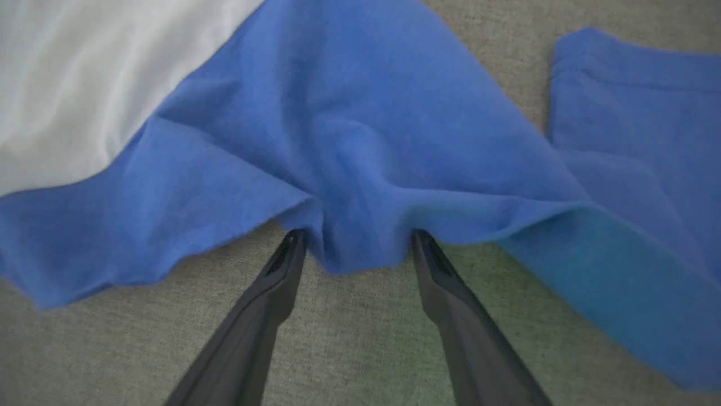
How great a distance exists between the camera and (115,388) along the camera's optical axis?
0.110m

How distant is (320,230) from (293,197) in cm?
1.6

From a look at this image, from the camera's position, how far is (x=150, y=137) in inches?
4.18

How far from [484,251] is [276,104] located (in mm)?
100

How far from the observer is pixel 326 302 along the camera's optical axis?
0.107m

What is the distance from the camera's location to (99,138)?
115 millimetres

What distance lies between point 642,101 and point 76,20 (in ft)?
0.882

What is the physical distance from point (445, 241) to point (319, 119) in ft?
0.226

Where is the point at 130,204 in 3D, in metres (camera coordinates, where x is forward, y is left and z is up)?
(0.109, 0.092, -0.001)

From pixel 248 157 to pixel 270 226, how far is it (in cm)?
2.9

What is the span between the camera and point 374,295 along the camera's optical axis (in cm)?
10.6

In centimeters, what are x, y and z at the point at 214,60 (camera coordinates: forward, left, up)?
(11.8, 6.2, 6.1)

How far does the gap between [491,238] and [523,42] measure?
0.093 meters

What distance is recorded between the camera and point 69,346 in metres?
0.112

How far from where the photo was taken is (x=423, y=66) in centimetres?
10.6

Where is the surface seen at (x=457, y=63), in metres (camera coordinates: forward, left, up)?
(0.102, -0.036, 0.051)

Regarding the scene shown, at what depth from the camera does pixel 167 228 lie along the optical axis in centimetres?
10.3

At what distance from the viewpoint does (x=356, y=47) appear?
114mm
